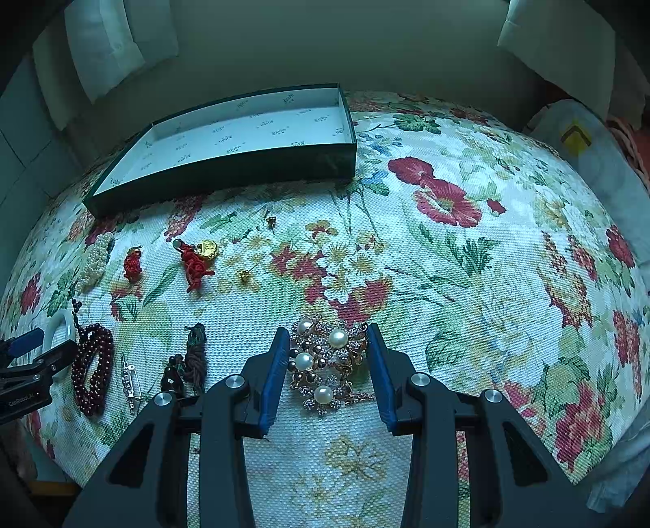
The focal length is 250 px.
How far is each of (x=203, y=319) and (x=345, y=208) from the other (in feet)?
0.423

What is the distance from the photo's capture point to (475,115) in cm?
37.0

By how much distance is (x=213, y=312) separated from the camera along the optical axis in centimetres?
14.3

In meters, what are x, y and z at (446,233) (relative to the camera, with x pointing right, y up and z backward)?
(0.089, 0.029, -0.171)

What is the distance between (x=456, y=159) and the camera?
0.229m

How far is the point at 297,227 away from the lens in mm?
177

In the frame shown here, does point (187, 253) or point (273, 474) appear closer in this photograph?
point (273, 474)

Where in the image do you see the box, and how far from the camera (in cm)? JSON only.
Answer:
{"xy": [224, 168], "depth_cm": 18.7}

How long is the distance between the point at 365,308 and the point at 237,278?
8.4cm

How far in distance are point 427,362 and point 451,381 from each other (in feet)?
0.060

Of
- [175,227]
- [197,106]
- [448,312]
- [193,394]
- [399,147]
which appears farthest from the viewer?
[197,106]

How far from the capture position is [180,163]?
24.9 cm

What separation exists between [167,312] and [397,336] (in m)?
0.149

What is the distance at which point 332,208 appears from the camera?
0.188 meters

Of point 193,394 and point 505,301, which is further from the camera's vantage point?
point 505,301

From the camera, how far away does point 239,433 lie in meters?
0.062

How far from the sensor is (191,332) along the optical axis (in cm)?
13.1

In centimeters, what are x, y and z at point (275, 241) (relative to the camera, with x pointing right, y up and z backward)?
(-3.7, 2.2, -17.1)
